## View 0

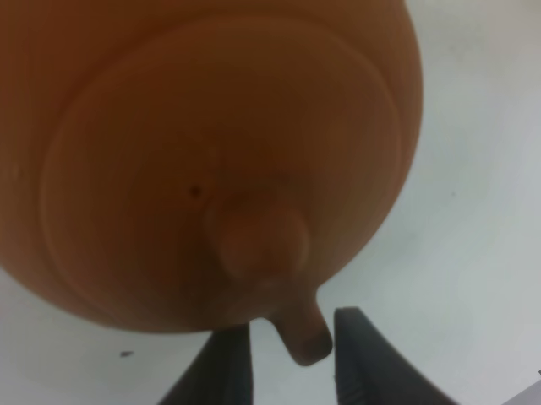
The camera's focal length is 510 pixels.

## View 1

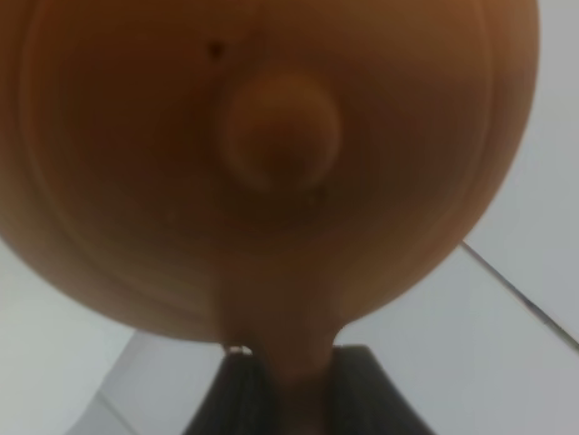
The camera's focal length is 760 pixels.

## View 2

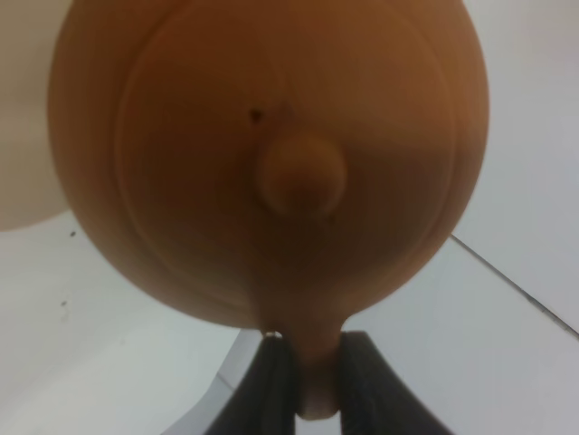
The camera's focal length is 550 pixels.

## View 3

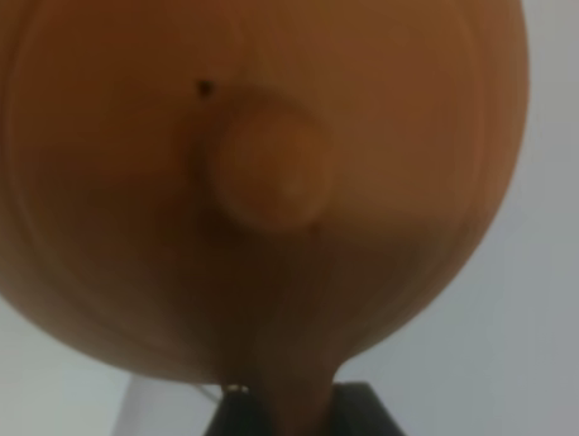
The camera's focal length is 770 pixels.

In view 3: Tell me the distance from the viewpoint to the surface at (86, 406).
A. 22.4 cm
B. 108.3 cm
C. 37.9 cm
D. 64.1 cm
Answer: C
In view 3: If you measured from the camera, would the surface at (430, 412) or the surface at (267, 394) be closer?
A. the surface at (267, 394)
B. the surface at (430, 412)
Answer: A
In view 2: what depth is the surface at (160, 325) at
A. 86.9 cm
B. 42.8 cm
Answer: B
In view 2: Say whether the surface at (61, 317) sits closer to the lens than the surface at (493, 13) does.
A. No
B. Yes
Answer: B
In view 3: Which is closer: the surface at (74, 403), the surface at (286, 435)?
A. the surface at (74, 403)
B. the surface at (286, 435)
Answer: B
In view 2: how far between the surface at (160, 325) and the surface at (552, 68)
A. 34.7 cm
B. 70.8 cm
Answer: A
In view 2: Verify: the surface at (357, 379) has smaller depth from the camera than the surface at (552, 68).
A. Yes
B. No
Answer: A
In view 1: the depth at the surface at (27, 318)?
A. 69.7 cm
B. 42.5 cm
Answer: B
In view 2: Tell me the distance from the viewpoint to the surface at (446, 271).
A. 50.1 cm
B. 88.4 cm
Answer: A
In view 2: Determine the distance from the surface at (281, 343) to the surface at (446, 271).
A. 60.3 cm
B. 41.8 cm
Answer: B
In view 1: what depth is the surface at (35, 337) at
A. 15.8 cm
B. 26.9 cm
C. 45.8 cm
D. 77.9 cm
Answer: C
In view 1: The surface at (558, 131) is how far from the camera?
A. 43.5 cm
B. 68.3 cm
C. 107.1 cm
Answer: A
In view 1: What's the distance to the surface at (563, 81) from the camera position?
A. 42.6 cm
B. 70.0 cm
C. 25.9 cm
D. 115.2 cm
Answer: A
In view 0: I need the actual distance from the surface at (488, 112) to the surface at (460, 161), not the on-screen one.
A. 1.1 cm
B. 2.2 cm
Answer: B
